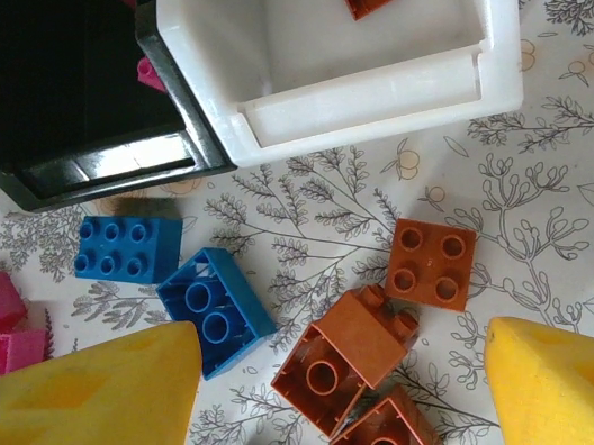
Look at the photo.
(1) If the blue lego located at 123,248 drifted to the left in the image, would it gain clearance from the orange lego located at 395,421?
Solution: yes
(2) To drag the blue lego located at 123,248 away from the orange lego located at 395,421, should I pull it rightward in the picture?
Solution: no
